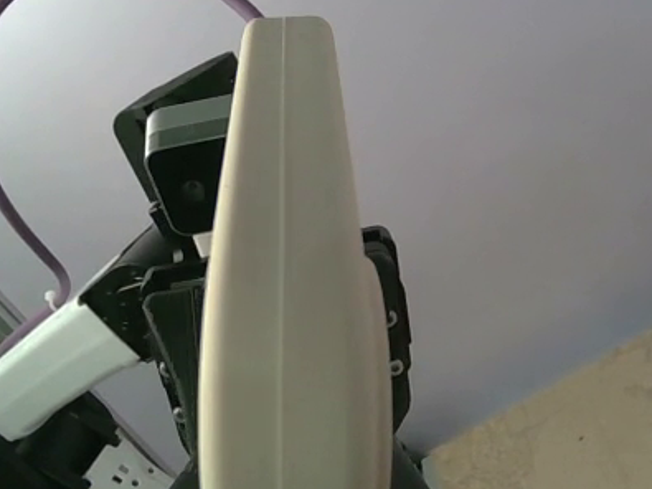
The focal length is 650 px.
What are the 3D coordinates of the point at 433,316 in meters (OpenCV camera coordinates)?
(0.129, 0.086, 0.790)

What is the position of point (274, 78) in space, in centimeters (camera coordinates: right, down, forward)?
(-0.6, -2.1, 8.0)

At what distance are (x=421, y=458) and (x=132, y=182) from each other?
1.591 feet

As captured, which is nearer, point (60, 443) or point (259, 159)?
point (259, 159)

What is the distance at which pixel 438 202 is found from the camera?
73.5 centimetres

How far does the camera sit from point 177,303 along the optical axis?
0.744 feet

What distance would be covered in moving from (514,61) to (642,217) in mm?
233

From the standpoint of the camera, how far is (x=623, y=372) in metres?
0.709

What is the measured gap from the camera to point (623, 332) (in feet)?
2.588

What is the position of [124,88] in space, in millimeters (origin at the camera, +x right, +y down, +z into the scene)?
(-220, -171, 693)

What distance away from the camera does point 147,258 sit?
35.0cm

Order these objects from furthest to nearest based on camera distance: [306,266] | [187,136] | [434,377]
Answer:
[434,377]
[187,136]
[306,266]

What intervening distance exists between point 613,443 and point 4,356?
21.90 inches

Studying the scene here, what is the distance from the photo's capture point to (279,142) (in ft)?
0.232

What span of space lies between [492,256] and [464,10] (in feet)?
0.908

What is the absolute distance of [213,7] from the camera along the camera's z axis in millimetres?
659

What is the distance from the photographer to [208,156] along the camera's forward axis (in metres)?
0.213

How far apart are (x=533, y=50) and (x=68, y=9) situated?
489mm

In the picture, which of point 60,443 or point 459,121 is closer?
point 60,443

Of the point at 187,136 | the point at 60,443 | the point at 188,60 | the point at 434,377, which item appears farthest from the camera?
the point at 434,377

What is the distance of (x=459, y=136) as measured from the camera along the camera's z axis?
27.76 inches

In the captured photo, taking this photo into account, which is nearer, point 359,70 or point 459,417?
point 359,70

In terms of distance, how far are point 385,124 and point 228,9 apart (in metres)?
0.205
